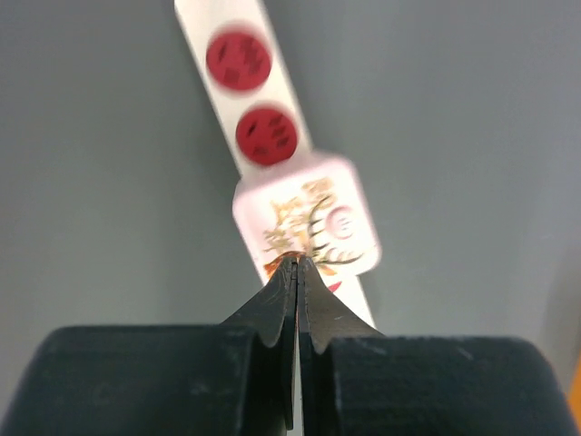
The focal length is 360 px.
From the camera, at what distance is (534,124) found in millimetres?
249

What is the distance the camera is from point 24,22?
0.683ft

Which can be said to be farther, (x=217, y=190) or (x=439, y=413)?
(x=217, y=190)

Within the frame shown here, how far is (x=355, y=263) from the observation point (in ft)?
0.535

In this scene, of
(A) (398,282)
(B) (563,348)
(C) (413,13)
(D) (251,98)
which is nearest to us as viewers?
(D) (251,98)

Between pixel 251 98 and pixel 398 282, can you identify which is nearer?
pixel 251 98

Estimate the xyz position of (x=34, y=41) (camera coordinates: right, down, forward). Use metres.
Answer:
(-0.156, -0.106, 0.210)

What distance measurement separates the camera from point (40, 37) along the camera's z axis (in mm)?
210

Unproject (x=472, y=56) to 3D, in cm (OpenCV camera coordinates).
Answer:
(11.9, -10.9, 23.6)

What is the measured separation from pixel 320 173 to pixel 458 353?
0.413 feet

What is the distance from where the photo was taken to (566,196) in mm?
263

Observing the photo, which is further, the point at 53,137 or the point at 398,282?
the point at 398,282

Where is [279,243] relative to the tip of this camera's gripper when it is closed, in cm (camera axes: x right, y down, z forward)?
(-0.8, -0.8, 1.0)

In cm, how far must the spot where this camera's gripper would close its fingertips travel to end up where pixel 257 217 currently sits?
2.7

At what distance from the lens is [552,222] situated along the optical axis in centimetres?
26.6

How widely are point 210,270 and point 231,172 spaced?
0.070 metres

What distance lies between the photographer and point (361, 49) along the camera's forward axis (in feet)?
0.750

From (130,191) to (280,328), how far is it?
19.3 centimetres

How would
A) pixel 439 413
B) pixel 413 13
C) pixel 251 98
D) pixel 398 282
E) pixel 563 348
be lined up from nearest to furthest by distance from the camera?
pixel 439 413 → pixel 251 98 → pixel 413 13 → pixel 398 282 → pixel 563 348

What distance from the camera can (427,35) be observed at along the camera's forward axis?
0.757ft

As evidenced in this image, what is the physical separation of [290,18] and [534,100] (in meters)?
0.178

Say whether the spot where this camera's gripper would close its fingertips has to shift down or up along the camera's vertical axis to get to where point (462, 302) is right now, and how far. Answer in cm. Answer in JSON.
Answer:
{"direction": "down", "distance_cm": 4.5}

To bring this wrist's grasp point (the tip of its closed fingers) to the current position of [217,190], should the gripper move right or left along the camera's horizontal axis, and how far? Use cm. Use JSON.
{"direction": "left", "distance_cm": 5.3}

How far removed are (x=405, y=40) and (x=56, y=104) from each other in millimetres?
226

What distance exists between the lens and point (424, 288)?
267 millimetres

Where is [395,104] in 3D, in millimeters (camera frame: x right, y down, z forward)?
(67, -77, 237)

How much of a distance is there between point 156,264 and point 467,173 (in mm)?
228
